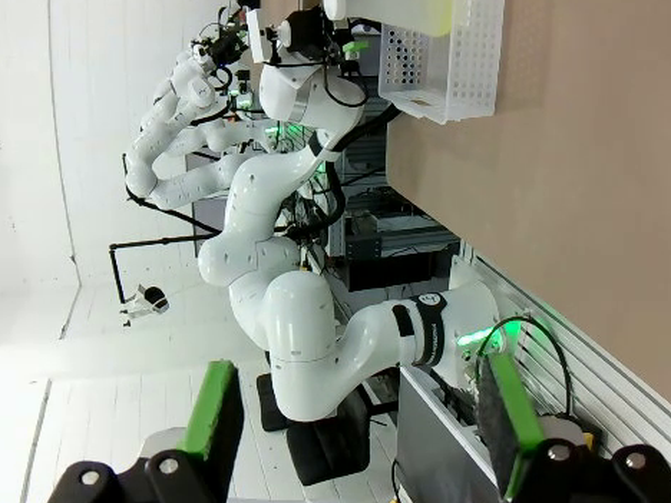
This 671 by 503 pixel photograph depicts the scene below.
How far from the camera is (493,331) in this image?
0.831m

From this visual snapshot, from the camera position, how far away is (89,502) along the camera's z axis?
92 millimetres

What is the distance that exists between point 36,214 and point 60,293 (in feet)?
2.510

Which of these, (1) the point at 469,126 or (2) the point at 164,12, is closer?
(1) the point at 469,126

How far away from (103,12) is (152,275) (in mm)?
2342

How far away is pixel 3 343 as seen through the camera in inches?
144.74

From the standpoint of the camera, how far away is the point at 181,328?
4.069 meters

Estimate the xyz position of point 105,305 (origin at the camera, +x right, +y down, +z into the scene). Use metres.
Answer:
(-2.025, 0.486, 4.295)

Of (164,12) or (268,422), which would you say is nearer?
(268,422)

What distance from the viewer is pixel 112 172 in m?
4.358

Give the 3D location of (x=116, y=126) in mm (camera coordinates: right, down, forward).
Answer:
(-1928, -1091, 4250)

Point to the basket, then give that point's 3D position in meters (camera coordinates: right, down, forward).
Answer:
[466,48], at (0.158, -0.245, 0.585)

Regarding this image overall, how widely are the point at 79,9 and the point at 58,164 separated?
54.44 inches

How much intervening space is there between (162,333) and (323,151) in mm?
3451

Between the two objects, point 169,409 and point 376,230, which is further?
point 169,409

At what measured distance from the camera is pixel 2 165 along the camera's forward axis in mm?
3987

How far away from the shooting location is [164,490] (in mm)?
99

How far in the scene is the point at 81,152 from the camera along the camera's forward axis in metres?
4.207
